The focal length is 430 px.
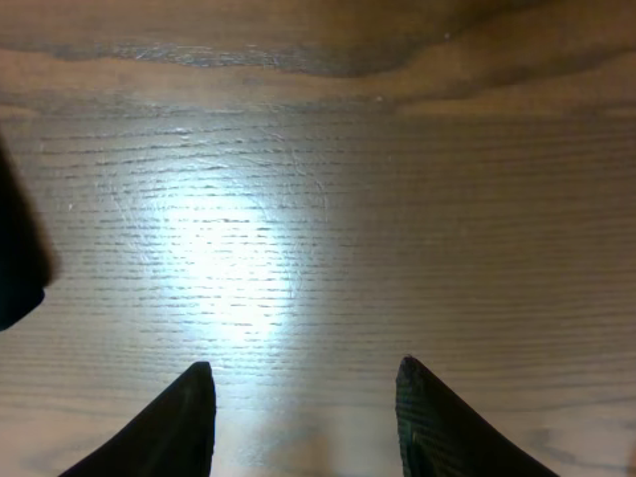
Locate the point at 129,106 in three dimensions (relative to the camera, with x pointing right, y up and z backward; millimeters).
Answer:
(-72, 50, -160)

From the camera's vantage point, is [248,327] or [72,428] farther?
[72,428]

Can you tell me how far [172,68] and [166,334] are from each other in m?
0.130

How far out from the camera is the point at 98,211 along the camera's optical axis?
181 mm

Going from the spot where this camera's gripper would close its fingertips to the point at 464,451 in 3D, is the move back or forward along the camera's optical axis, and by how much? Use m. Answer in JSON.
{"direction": "back", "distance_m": 0.036}

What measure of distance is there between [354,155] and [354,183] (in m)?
0.012

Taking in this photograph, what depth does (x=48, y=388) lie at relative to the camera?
0.774ft

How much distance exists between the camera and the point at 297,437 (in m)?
0.257

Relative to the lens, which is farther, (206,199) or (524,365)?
(524,365)

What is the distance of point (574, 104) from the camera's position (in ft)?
0.530

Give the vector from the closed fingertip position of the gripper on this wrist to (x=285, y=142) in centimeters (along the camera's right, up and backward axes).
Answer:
(-0.9, 7.2, -7.2)

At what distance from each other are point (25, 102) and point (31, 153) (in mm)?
20

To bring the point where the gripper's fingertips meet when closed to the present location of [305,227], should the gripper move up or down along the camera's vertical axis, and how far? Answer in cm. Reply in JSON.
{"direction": "up", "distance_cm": 3.9}

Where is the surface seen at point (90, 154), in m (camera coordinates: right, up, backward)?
(-0.092, 0.034, -0.169)

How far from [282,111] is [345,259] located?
2.77 inches

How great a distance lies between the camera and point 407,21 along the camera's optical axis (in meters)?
0.147

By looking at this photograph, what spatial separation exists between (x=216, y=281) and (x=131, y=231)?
4.4 centimetres

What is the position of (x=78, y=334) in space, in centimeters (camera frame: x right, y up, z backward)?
(-12.3, -5.0, -21.6)

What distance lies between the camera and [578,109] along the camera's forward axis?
0.162 m

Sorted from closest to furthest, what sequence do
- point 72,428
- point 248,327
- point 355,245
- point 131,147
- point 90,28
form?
1. point 90,28
2. point 131,147
3. point 355,245
4. point 248,327
5. point 72,428

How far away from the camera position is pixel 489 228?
18.7cm

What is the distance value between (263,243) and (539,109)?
0.399 feet

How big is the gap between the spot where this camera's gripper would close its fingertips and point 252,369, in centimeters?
14.2

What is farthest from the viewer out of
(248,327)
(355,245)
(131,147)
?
(248,327)

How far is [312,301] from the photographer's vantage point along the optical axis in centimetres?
20.6

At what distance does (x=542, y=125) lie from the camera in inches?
6.51

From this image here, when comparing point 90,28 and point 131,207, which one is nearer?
point 90,28
